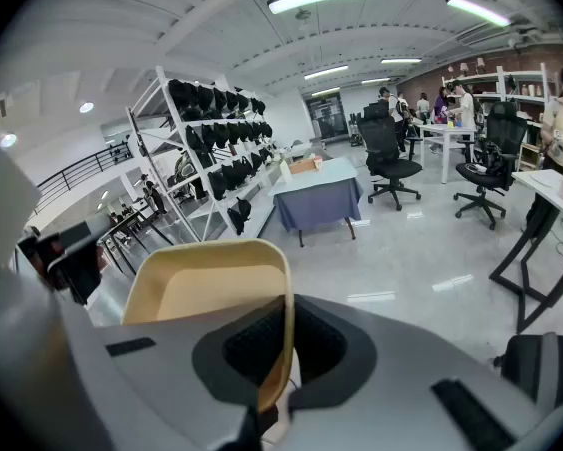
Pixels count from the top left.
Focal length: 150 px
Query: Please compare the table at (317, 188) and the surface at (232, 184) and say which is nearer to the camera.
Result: That's the table at (317, 188).
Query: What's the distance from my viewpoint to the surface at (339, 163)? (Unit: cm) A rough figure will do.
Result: Approximately 135 cm.
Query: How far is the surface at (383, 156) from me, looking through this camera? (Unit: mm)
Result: Depth: 1589 mm.
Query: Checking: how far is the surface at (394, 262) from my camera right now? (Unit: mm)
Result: Approximately 1036 mm.
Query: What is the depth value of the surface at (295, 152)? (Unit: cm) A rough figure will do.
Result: Looks like 251 cm.
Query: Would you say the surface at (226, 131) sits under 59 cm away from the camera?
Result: No.
